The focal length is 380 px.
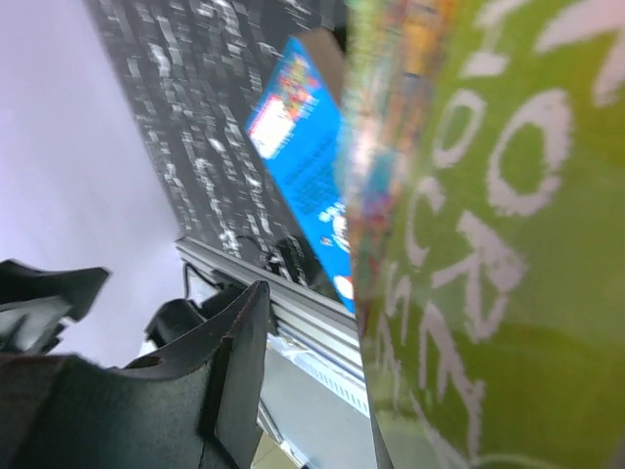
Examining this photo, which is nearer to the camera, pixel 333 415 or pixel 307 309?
pixel 307 309

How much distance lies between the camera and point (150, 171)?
76.9 centimetres

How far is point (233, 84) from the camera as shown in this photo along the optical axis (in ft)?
1.241

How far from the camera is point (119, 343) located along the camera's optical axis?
829 mm

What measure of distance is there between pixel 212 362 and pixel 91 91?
80.8 cm

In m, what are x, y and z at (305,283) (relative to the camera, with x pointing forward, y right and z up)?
(0.452, -0.013, -0.053)

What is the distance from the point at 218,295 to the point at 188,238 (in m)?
0.260

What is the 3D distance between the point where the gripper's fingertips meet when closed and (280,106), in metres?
0.192

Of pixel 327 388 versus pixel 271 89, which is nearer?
pixel 271 89

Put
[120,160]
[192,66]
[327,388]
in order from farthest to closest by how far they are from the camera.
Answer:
1. [120,160]
2. [327,388]
3. [192,66]

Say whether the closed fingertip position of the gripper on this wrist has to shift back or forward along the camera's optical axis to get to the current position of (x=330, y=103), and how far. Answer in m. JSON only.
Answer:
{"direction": "forward", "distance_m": 0.098}

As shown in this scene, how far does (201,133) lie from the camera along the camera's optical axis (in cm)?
48.9

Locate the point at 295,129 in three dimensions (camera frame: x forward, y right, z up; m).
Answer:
(0.294, -0.016, 0.084)

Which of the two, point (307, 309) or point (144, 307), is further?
point (144, 307)

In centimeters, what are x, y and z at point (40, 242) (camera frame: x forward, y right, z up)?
(70.6, -51.5, -0.8)

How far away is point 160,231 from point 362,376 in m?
0.589

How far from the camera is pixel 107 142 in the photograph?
0.741 meters

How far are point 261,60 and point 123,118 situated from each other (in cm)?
51.9

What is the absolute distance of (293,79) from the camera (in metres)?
0.267

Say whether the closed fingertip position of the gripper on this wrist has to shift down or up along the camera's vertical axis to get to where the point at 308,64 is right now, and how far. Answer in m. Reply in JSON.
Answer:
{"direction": "up", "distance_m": 0.132}

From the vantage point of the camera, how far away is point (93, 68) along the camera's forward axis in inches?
27.73

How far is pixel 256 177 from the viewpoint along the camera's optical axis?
0.428 metres

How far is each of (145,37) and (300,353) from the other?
480 millimetres

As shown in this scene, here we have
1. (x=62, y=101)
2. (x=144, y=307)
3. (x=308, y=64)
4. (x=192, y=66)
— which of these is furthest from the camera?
(x=144, y=307)

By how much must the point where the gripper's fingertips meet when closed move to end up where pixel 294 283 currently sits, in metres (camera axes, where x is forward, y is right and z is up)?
(0.327, -0.025, -0.037)

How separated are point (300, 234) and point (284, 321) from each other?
19.3cm

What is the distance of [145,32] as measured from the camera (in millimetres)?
485
